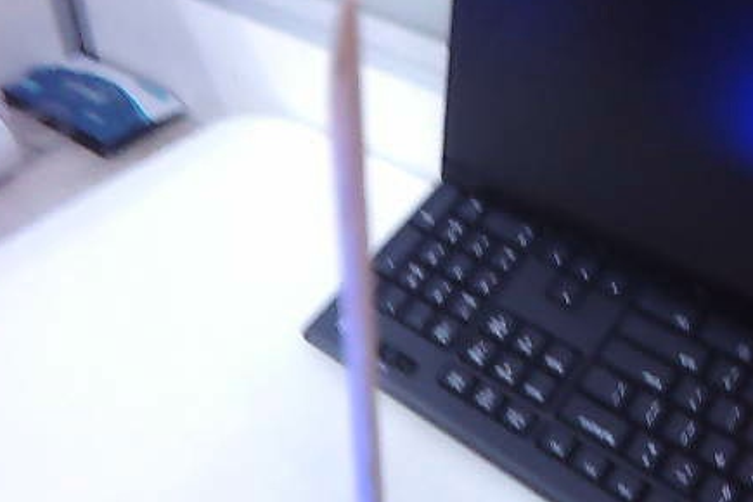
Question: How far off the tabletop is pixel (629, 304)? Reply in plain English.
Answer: It's 1.8 inches up.

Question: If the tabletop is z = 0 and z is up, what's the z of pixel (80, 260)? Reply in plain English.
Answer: It's 0.0 inches up.

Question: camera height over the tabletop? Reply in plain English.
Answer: The camera is at 13.8 inches.

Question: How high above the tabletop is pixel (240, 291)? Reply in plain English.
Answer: Its height is 0.0 inches.

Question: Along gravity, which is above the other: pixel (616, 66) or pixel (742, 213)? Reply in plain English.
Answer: Pixel (616, 66) is higher.

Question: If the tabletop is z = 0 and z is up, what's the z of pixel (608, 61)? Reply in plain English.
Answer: It's 7.2 inches up.

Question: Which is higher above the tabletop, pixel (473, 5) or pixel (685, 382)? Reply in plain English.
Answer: Pixel (473, 5) is higher.

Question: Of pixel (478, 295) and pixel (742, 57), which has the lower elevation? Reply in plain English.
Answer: It's pixel (478, 295).

